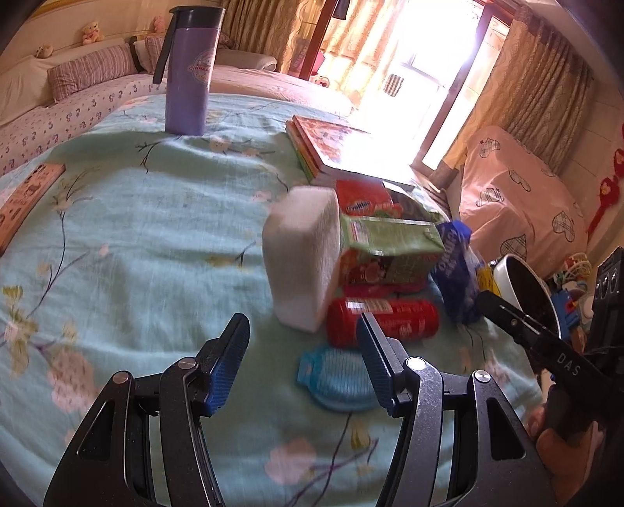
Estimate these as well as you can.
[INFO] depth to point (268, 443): 0.10 metres
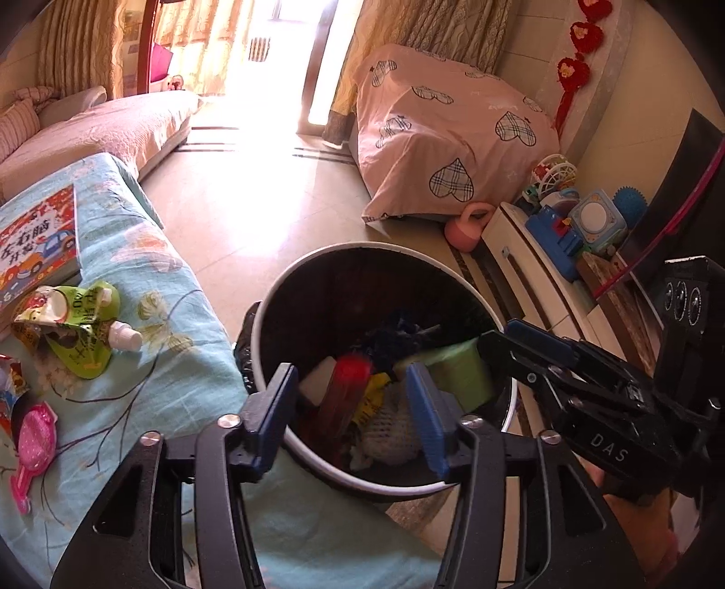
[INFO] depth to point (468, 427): 0.07 metres
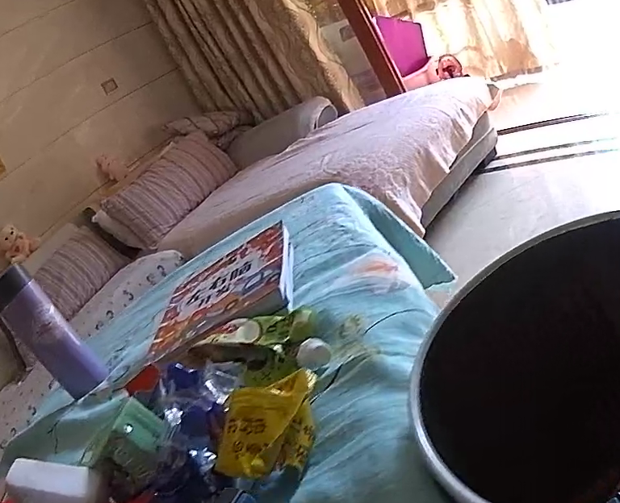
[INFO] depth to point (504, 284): 0.26 metres
